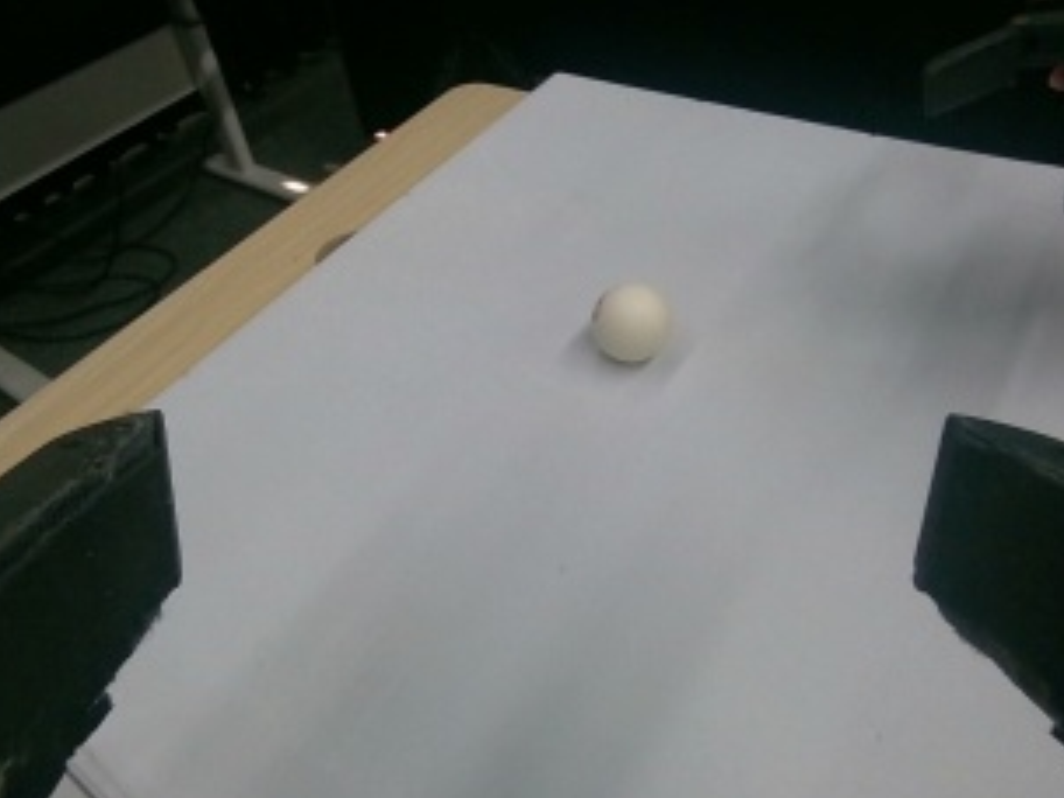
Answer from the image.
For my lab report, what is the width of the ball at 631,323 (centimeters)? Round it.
About 4 cm.

